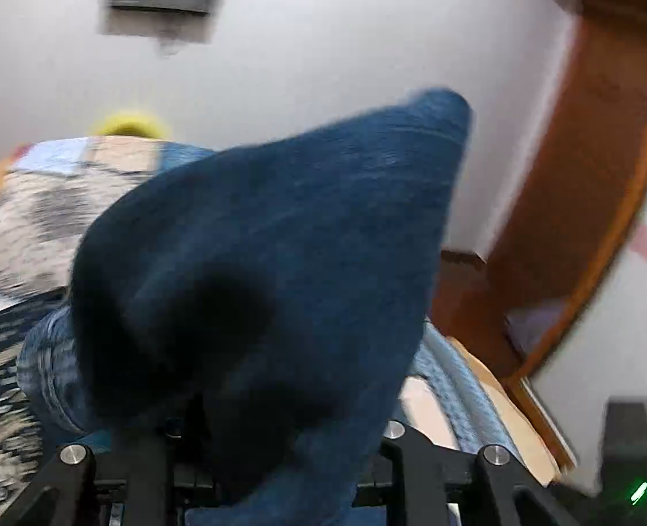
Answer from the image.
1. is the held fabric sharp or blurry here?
Somewhat blurry.
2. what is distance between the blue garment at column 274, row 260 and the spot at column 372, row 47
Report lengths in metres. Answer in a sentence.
It's about 1.51 m.
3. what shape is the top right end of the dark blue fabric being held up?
It narrows to a rounded point.
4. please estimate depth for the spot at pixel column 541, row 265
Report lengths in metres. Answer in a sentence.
The camera is 1.76 m from the spot at pixel column 541, row 265.
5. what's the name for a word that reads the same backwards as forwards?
It's called a palindrome.
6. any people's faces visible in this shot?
No, none visible.
